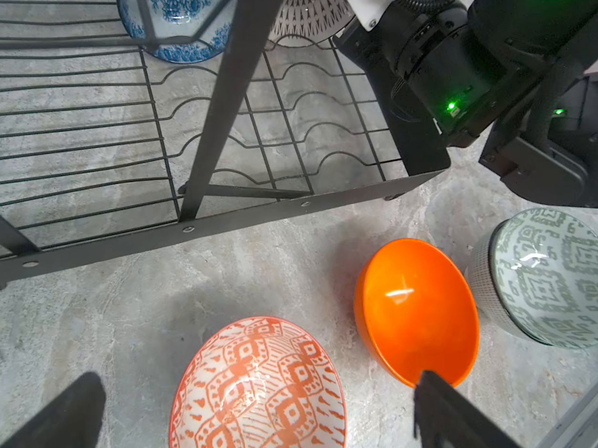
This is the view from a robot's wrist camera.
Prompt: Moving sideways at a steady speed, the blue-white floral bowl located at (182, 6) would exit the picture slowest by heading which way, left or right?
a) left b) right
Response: b

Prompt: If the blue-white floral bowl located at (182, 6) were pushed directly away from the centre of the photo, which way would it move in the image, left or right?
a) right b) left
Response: b

